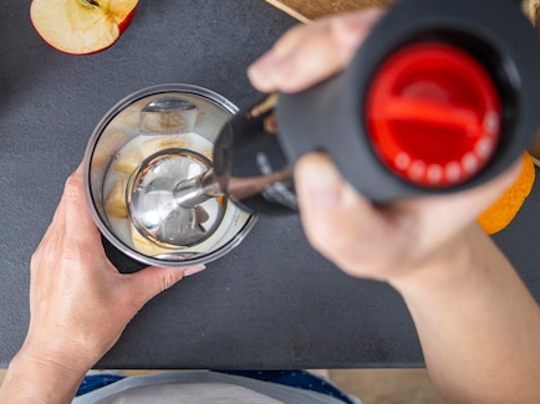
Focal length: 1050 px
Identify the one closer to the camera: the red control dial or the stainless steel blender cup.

the red control dial

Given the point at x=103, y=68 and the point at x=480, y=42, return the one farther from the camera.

the point at x=103, y=68

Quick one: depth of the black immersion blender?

14.6 inches

